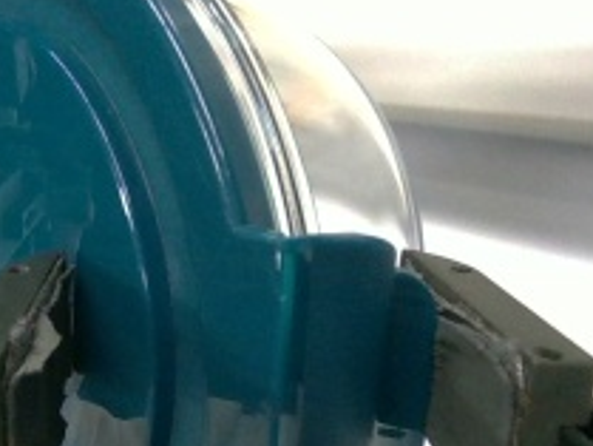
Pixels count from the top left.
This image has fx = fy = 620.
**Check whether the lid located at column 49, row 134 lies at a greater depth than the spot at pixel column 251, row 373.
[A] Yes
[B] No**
A

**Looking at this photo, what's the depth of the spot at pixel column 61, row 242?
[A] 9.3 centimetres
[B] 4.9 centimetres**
A

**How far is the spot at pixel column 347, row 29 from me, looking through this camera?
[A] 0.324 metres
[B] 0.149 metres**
A

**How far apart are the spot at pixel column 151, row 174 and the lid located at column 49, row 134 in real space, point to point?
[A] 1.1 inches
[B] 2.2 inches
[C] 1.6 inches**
A

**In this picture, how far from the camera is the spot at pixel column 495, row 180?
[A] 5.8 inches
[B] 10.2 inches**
B

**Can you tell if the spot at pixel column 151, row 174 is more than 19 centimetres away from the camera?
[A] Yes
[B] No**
B

